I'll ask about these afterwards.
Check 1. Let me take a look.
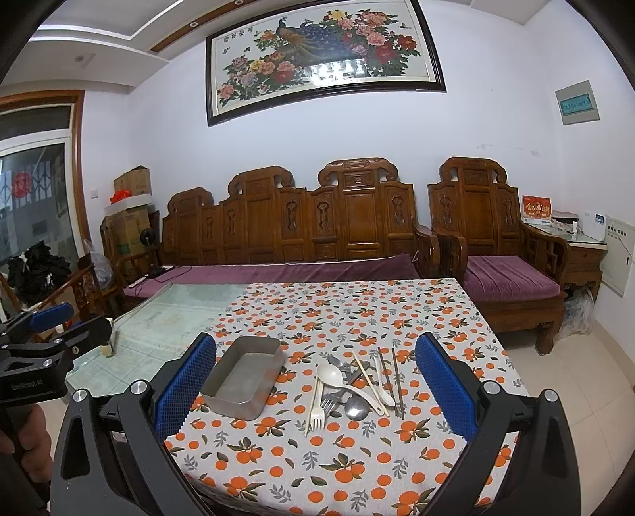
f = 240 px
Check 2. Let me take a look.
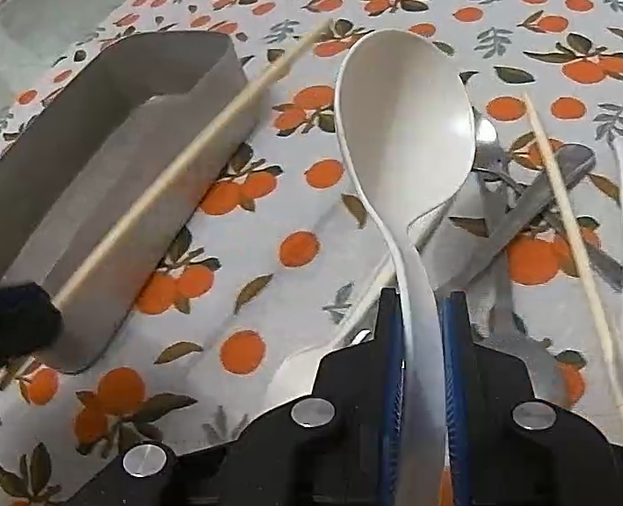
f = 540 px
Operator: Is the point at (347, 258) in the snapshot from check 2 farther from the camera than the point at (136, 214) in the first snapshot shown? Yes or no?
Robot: No.
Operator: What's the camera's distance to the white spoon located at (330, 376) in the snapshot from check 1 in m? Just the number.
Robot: 0.48
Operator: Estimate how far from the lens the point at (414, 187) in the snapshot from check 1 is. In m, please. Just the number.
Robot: 1.45
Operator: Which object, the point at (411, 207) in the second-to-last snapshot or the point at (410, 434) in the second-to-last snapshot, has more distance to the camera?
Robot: point at (411, 207) in the second-to-last snapshot
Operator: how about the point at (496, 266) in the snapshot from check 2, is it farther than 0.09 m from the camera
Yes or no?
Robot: Yes.
